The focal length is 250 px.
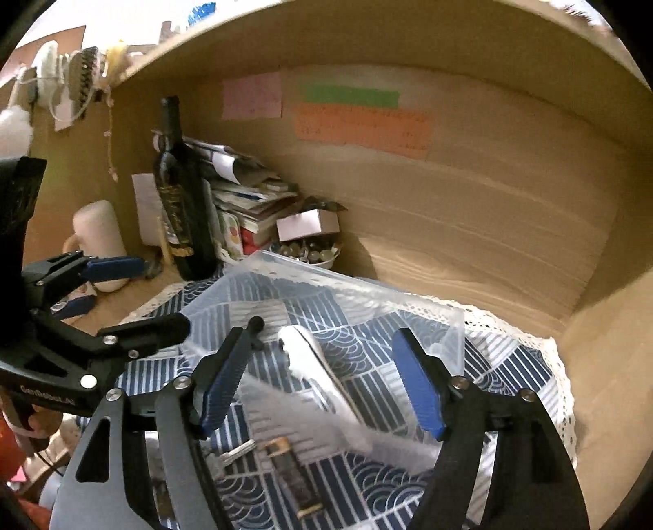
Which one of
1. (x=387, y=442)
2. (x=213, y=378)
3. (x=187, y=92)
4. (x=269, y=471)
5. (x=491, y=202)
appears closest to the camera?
(x=213, y=378)

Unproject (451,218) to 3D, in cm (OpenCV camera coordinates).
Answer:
(18.3, -7.2, 31.1)

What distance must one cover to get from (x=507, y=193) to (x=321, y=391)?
327 millimetres

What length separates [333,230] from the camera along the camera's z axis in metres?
0.383

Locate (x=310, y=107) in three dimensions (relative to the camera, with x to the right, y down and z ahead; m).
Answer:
(-0.014, -0.250, 0.329)

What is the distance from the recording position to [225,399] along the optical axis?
0.078 metres

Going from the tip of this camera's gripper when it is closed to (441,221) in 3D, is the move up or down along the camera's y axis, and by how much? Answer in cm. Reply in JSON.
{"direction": "up", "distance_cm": 10.6}

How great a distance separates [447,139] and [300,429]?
14.53 inches

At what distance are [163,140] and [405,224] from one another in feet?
1.229

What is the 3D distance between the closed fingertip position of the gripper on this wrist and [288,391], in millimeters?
138

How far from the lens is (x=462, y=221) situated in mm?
306

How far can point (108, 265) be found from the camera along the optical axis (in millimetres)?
147

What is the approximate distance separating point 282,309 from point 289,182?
0.212m

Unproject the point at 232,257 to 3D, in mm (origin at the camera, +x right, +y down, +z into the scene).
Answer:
(-142, -20, 393)

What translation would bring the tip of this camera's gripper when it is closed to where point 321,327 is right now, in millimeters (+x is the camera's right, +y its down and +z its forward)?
(1, 35, 181)

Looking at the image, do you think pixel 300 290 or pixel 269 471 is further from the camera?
pixel 300 290

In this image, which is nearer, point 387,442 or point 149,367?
point 387,442

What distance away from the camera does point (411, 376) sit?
0.090 metres

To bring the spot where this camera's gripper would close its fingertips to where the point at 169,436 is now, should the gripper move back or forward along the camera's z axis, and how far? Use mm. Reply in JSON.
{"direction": "back", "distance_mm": 80}

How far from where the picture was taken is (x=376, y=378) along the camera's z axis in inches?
9.84

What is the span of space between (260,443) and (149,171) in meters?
0.473

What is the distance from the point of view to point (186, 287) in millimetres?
350

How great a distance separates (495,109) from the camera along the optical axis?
0.205 m

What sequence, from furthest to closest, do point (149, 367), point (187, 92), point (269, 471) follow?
point (187, 92), point (149, 367), point (269, 471)

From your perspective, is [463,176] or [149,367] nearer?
[149,367]

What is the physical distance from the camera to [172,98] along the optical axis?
0.777 feet

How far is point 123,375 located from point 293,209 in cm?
31.6
